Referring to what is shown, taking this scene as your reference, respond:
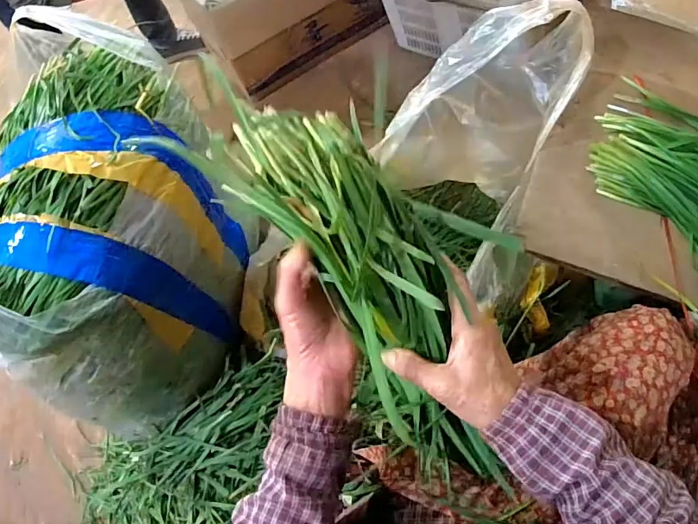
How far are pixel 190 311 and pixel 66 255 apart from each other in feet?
0.762

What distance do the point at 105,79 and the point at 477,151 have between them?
1.791 ft

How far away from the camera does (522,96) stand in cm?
65.8

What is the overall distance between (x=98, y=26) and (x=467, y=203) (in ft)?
2.435

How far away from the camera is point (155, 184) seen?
22.17 inches

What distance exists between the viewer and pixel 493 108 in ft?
2.105

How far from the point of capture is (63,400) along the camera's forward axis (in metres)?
0.618

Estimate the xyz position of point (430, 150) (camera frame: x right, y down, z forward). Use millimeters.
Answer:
(125, -165, 719)

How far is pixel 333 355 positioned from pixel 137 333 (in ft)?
1.028

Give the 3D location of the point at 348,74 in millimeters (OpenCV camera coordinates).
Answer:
(5, -484, 1199)

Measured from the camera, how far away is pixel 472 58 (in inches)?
20.26

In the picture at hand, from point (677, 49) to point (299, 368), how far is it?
773 mm

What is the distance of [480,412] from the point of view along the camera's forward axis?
1.117ft

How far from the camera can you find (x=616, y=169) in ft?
1.605

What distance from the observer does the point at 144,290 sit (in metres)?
0.587

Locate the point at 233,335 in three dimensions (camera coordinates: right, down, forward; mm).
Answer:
(-194, 129, 811)

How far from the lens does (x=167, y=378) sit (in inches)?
27.24
